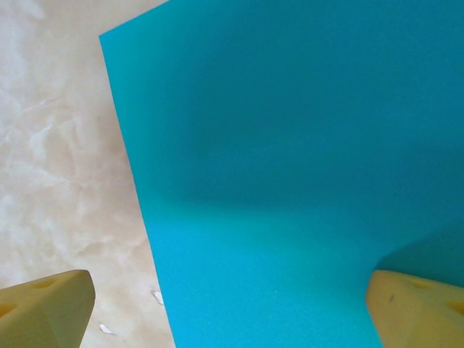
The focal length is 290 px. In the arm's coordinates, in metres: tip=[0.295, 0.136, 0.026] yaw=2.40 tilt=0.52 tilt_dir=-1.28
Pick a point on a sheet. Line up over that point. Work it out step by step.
Sheet: at (290, 181)
Where the gripper would land: (252, 263)
Error right in the picture: about 0.013 m
Error up in the picture: about 0.033 m
Picture right, in the arm's axes = (cos(yaw), sin(yaw)) = (cos(2.40), sin(2.40)) = (-0.737, 0.675)
Picture up, in the arm's axes = (-sin(yaw), cos(yaw)) = (-0.675, -0.737)
Move = error right * picture right + error up * picture up = 0.013 * (-0.737, 0.675) + 0.033 * (-0.675, -0.737) = (-0.032, -0.016) m
New position = tip + move = (0.295, 0.136) + (-0.032, -0.016) = (0.263, 0.120) m
Distance to move = sqrt((-0.032)^2 + (-0.016)^2) = 0.036 m
Lined up already (within 0.02 m)? 0.036 >= 0.02, so no
